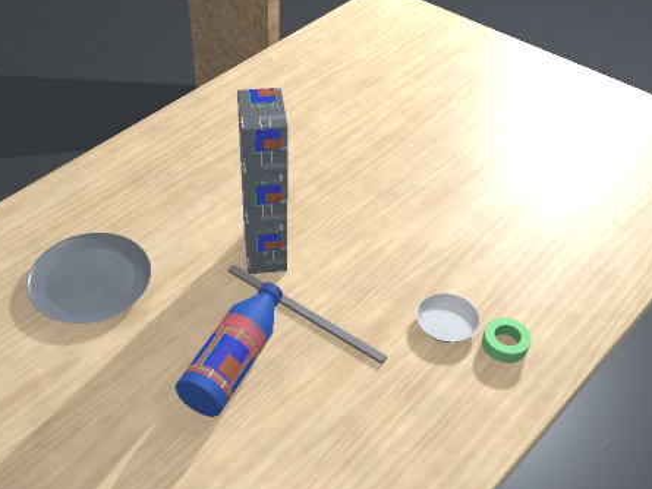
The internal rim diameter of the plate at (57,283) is 16.2 centimetres.
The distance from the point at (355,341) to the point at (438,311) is 12.1 centimetres.
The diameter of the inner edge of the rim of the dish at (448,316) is 7.6 centimetres.
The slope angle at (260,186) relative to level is 90 degrees.
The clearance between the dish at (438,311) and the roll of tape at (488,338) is 0.7 centimetres.
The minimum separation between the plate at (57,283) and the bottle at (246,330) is 12.5 centimetres.
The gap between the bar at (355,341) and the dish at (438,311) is 5.9 centimetres.
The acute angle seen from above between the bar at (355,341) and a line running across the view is 36 degrees.
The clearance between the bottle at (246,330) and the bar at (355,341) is 1.4 centimetres.
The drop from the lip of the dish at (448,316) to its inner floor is 1.0 centimetres.
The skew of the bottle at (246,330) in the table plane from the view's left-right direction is 65 degrees.
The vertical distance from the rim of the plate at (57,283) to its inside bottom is 0.9 centimetres.
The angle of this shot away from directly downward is 45 degrees.
